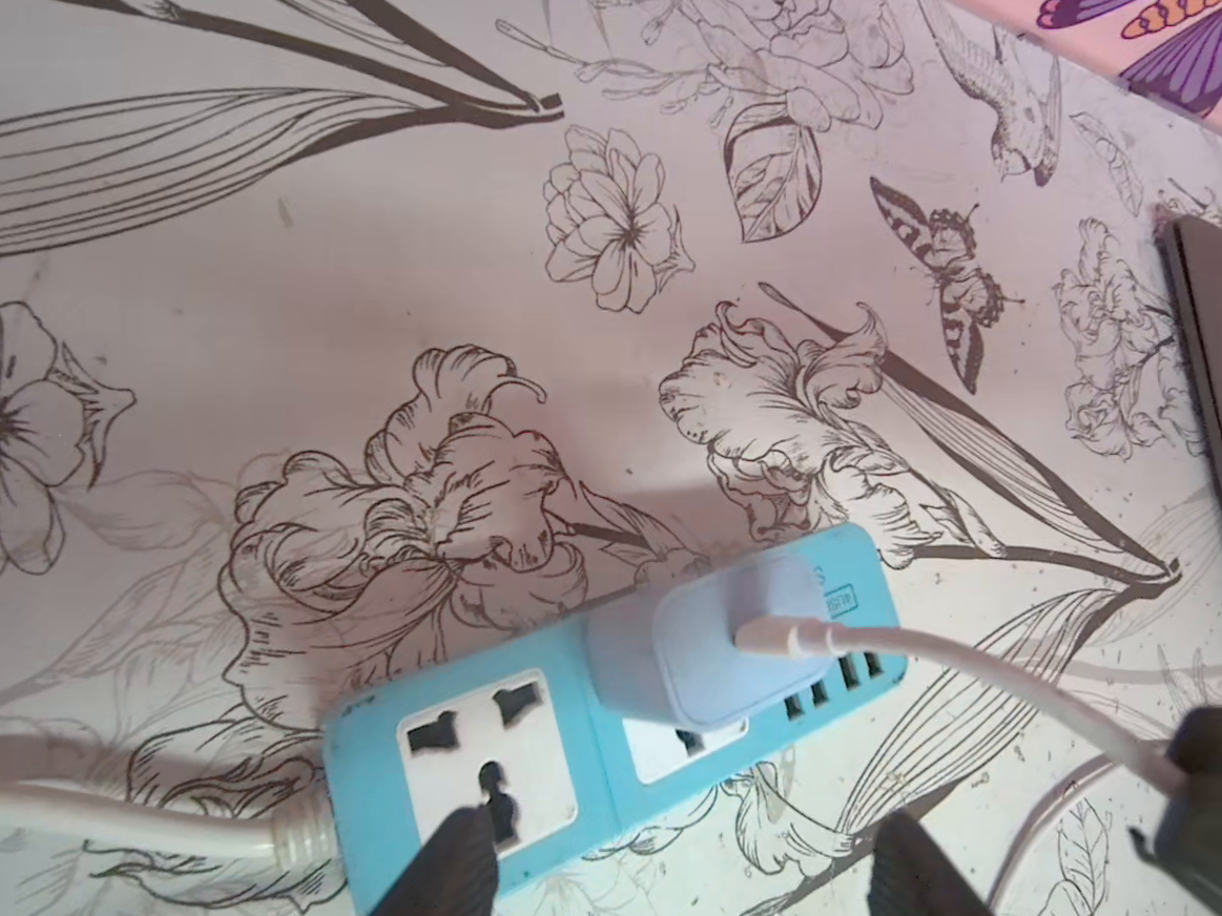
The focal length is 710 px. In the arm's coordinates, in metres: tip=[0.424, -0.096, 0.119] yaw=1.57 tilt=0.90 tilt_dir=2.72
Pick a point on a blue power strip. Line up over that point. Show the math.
Blue power strip: at (493, 732)
Where the gripper would land: (532, 795)
Error right in the image ~ -0.010 m
Error up in the image ~ 0.013 m
Image right, in the arm's axes = (cos(yaw), sin(yaw)) = (cos(1.57), sin(1.57)) = (0.001, 1.000)
Image up, in the arm's axes = (-sin(yaw), cos(yaw)) = (-1.000, 0.001)
Move = error right * image right + error up * image up = -0.010 * (0.001, 1.000) + 0.013 * (-1.000, 0.001) = (-0.013, -0.010) m
Goal = tip + move = (0.424, -0.096) + (-0.013, -0.010) = (0.411, -0.106) m
Length of the move = sqrt((-0.013)**2 + (-0.010)**2) = 0.016 m
Lined up already (within 0.02 m)? 0.016 < 0.02, so yes
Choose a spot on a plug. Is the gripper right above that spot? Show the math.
Plug: at (675, 675)
Where the gripper would land: (532, 795)
Error right in the image ~ 0.015 m
Error up in the image ~ 0.023 m
Image right, in the arm's axes = (cos(yaw), sin(yaw)) = (cos(1.57), sin(1.57)) = (0.001, 1.000)
Image up, in the arm's axes = (-sin(yaw), cos(yaw)) = (-1.000, 0.001)
Move = error right * image right + error up * image up = 0.015 * (0.001, 1.000) + 0.023 * (-1.000, 0.001) = (-0.023, 0.015) m
Goal = tip + move = (0.424, -0.096) + (-0.023, 0.015) = (0.401, -0.081) m
Length of the move = sqrt((-0.023)**2 + 0.015**2) = 0.027 m
Lined up (within 0.02 m)? 0.027 >= 0.02, so no
